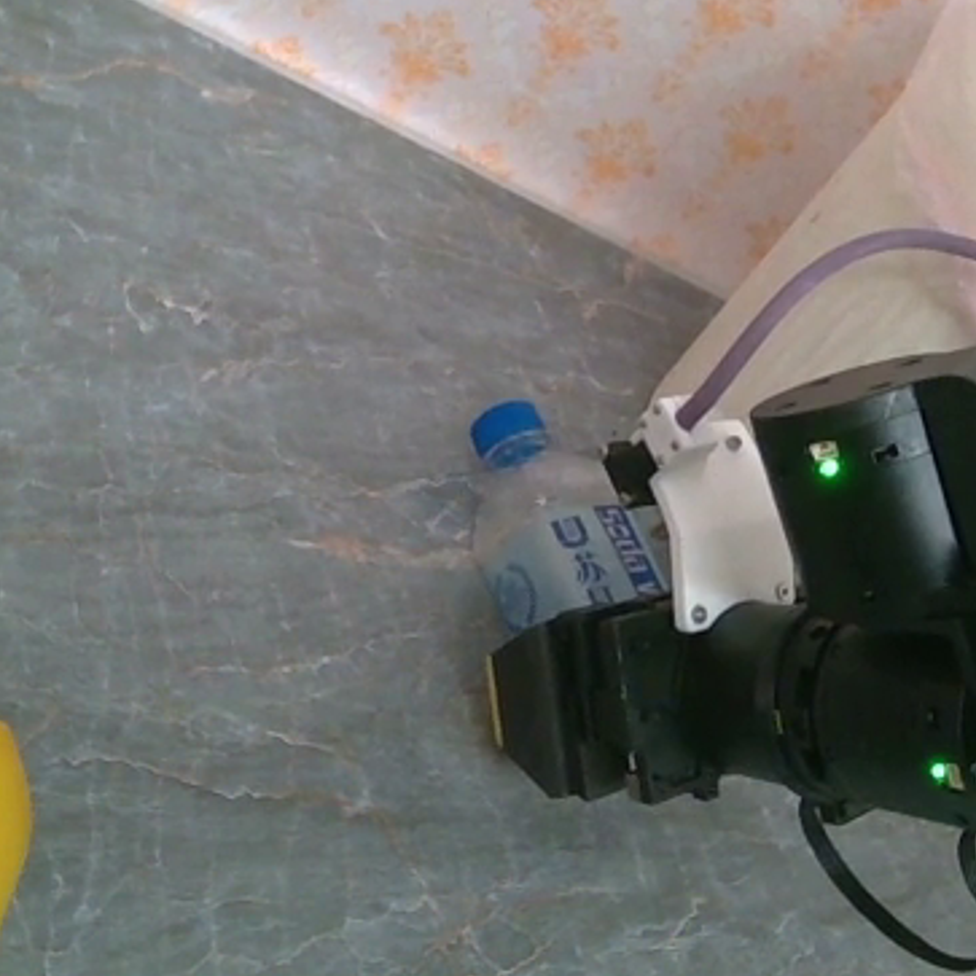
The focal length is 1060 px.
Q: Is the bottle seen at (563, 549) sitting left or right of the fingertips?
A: Going by the photo, right.
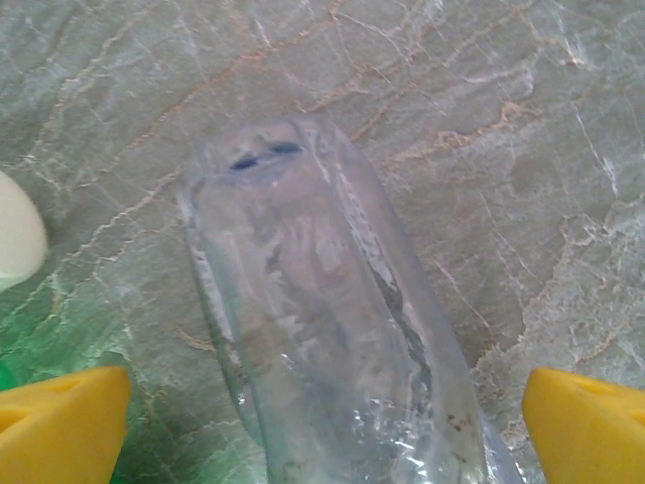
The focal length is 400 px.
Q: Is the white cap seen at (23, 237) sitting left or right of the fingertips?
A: Going by the photo, left.
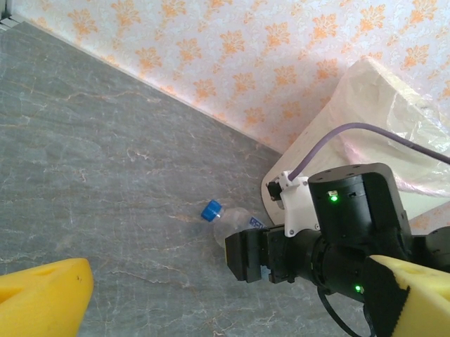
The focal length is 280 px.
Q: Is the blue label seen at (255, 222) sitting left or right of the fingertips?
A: Going by the photo, right.
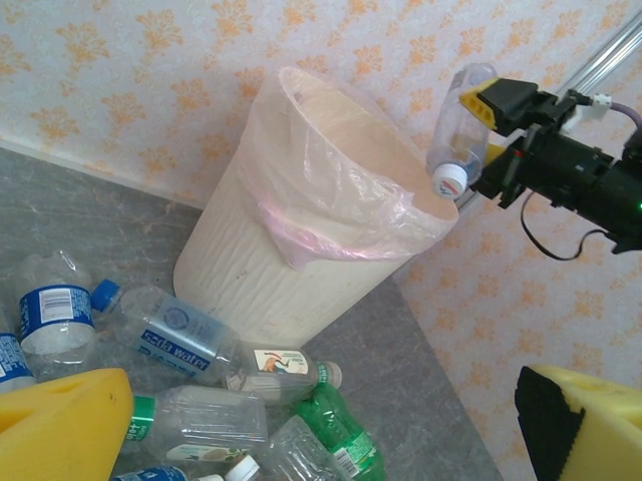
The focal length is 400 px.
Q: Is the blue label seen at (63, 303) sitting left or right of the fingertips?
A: Going by the photo, left.
